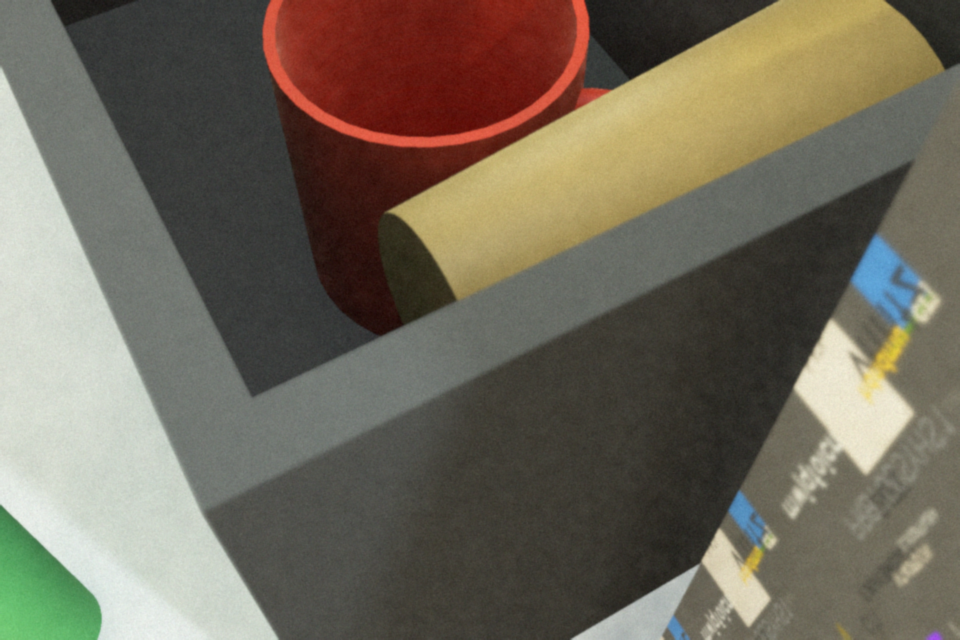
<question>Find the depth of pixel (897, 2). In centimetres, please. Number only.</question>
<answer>25</answer>
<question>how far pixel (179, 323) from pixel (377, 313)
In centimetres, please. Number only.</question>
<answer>18</answer>
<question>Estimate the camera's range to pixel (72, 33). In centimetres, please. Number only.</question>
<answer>40</answer>
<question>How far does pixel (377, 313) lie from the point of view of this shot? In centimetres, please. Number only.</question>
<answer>31</answer>
